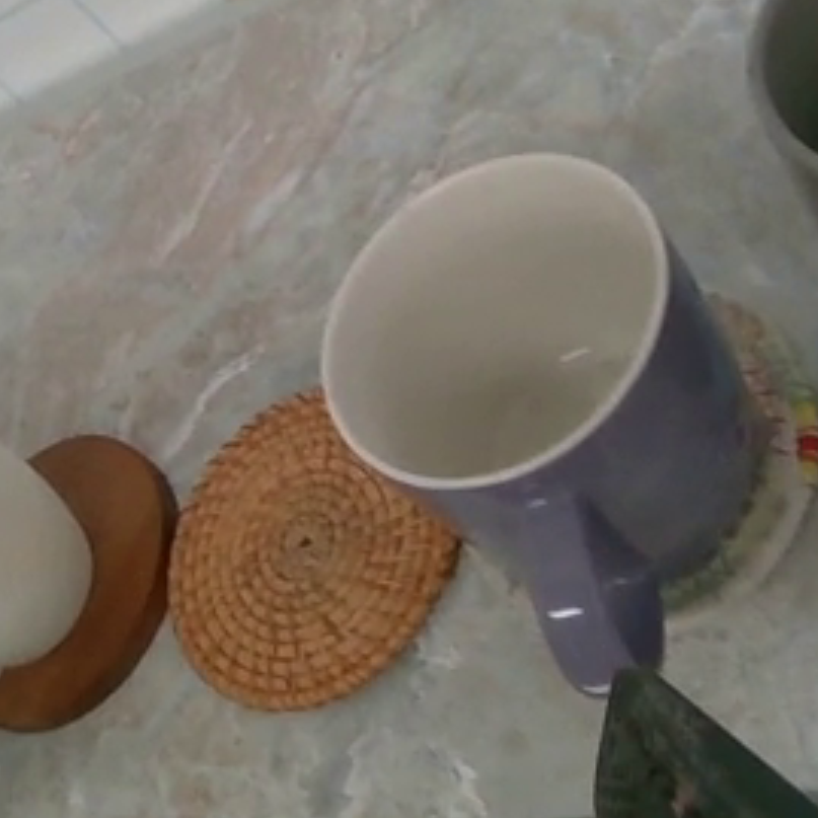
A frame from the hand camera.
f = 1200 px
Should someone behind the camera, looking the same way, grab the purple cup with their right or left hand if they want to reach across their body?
Left.
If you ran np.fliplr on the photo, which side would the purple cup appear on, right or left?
Left.
